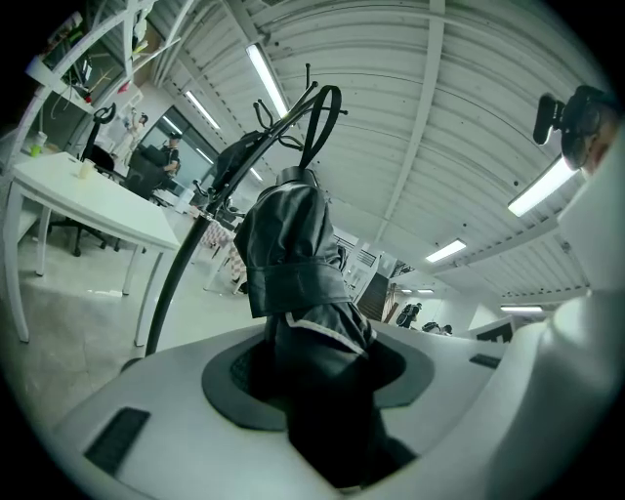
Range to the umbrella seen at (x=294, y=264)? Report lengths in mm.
80
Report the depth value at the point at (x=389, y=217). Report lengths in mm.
2891
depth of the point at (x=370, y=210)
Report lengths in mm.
3176
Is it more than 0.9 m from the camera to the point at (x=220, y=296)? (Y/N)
Y
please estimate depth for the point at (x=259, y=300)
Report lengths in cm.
8.1
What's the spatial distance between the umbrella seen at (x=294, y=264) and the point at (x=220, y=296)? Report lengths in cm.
211.7
